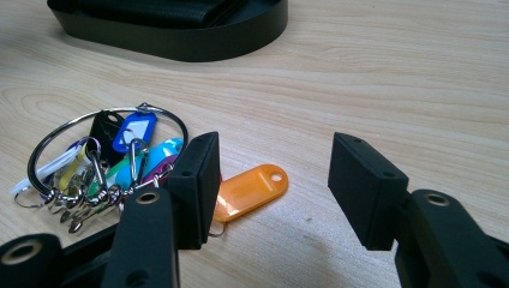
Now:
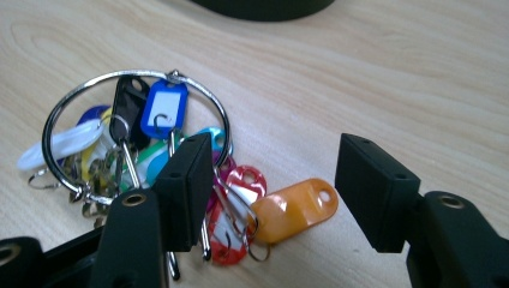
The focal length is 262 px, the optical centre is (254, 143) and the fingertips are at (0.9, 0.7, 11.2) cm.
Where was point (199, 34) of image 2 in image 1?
[168, 77]
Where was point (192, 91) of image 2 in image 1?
[160, 117]
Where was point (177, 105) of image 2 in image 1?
[145, 127]
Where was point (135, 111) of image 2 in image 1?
[108, 136]
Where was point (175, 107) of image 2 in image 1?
[144, 129]
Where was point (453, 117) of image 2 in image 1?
[393, 98]
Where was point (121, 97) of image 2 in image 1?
[98, 125]
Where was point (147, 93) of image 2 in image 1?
[121, 122]
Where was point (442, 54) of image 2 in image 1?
[377, 54]
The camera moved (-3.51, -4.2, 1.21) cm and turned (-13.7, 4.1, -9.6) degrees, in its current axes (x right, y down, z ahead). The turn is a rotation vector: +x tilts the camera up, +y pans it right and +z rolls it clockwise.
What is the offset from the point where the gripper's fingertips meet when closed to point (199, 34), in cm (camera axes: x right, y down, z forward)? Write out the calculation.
Same point in image 1: (168, 77)
Lens distortion: small
With the camera's turn undone = (168, 77) rotated by (13.7, -4.1, 9.6) degrees = (156, -16)
Disparity in y = -16 - 34 = -50 px
Pixels from centre = -16 - 143 = -159 px
Depth = (focal length * move down - pixels from centre * move ahead) / disparity = (262 * (-4.2) - (-159) * 1.21) / (-50) = (-1100.4 - (-192.39)) / (-50) = -908.01 / (-50) = 18.2 cm
Right of the camera = (x - centre x) * depth / focal length = (199 - 254) * 18.2 / 262 = -3.8 cm
Down from the camera = (y - centre y) * depth / focal length = (34 - 143) * 18.2 / 262 = -7.6 cm
From the fingertips = (right, down, depth) - fingertips = (-3.8, -7.6, 18.2) - (0.9, 0.7, 11.2) = (-4.7, -8.3, 7.0) cm
Between the fingers? no
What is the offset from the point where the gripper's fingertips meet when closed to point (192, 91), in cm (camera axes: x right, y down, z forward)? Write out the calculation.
Same point in image 1: (160, 117)
Lens distortion: small
With the camera's turn undone = (160, 117) rotated by (13.7, -4.1, 9.6) degrees = (143, 30)
Disparity in y = 30 - 91 = -61 px
Pixels from centre = 30 - 143 = -113 px
Depth = (focal length * move down - pixels from centre * move ahead) / disparity = (262 * (-4.2) - (-113) * 1.21) / (-61) = (-1100.4 - (-136.73)) / (-61) = -963.67 / (-61) = 15.8 cm
Right of the camera = (x - centre x) * depth / focal length = (192 - 254) * 15.8 / 262 = -3.7 cm
Down from the camera = (y - centre y) * depth / focal length = (91 - 143) * 15.8 / 262 = -3.1 cm
From the fingertips = (right, down, depth) - fingertips = (-3.7, -3.1, 15.8) - (0.9, 0.7, 11.2) = (-4.6, -3.8, 4.6) cm
Between the fingers? no
